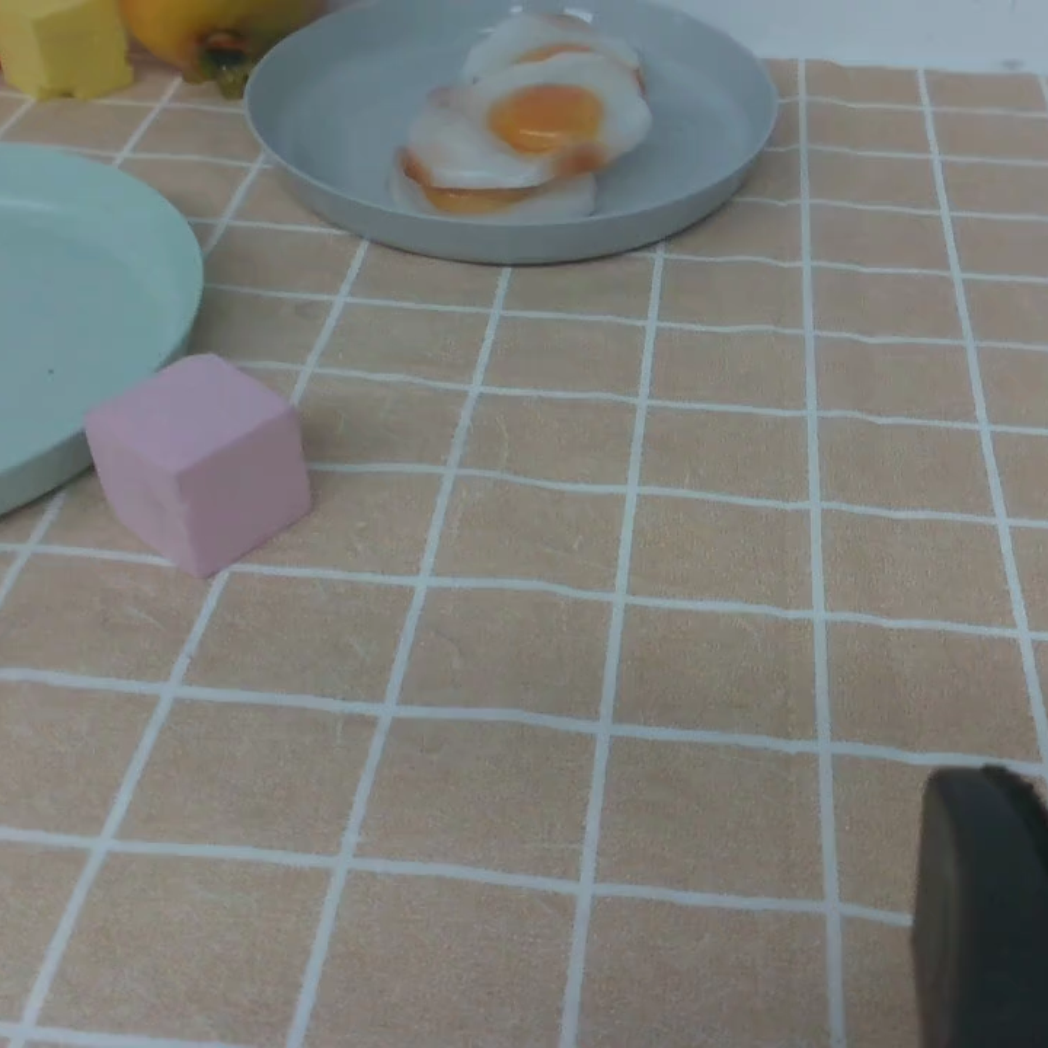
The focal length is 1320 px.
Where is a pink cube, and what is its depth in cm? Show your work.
Position in the image: (194, 438)
Endpoints: (156, 376), (254, 548)
Apparent span = √((254 − 156)² + (548 − 376)²) = 198 px
Physical span ≈ 4.7 cm
Distance = focal length × physical span / apparent span = 1320 × 4.7 / 198 = 31.3 cm
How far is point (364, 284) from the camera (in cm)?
42.1
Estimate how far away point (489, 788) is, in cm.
27.8
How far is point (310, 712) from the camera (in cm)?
29.2
